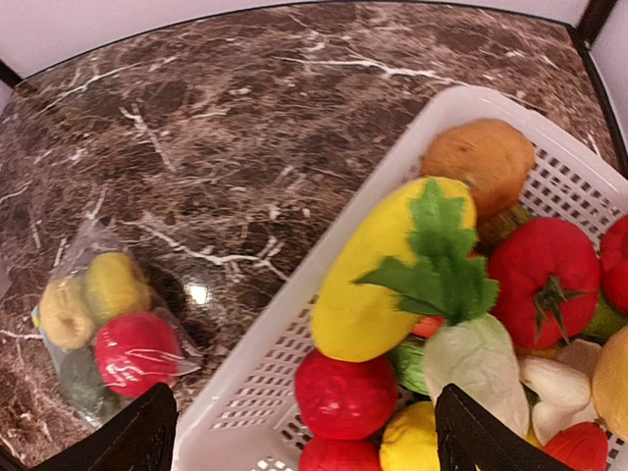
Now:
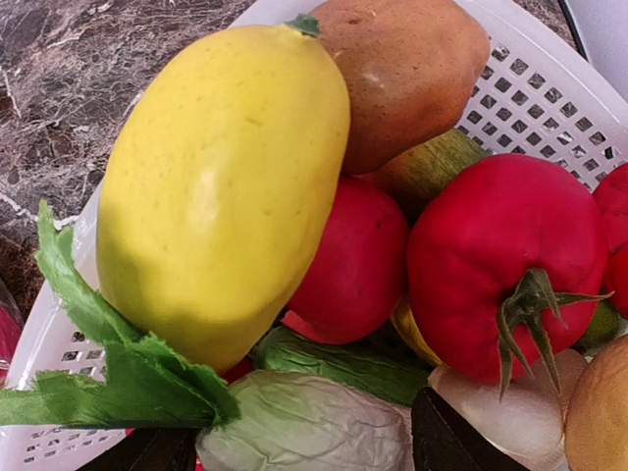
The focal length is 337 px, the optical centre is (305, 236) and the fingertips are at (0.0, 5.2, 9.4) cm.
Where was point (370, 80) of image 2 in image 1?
[472, 184]
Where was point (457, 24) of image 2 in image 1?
[516, 149]
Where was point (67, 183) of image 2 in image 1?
[227, 230]
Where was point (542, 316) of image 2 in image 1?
[558, 302]
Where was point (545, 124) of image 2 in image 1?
[572, 196]
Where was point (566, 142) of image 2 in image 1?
[586, 207]
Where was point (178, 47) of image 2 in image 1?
[316, 134]
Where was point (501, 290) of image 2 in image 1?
[536, 288]
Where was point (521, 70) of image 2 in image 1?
[555, 164]
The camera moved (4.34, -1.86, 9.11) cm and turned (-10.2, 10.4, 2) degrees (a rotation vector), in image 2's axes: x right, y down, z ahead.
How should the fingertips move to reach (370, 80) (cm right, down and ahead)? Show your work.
Match in image 1: (472, 184)
Lens distortion: too large to triangulate
Estimated depth: about 9.5 cm
Right of the camera: about 2.0 cm
Down from the camera: about -4.8 cm
Offset = (right, down, depth) - fingertips = (2.0, -4.8, 9.5) - (0.0, 5.2, 9.4) = (2.0, -10.0, 0.1) cm
If I closed now, would that point be between the fingertips? no
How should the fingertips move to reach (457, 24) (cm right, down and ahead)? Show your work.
Match in image 1: (516, 149)
Lens distortion: too large to triangulate
Estimated depth: about 9.2 cm
Right of the camera: about 5.3 cm
Down from the camera: about -7.3 cm
Offset = (right, down, depth) - fingertips = (5.3, -7.3, 9.2) - (0.0, 5.2, 9.4) = (5.3, -12.5, -0.2) cm
If I closed now, would that point be between the fingertips? no
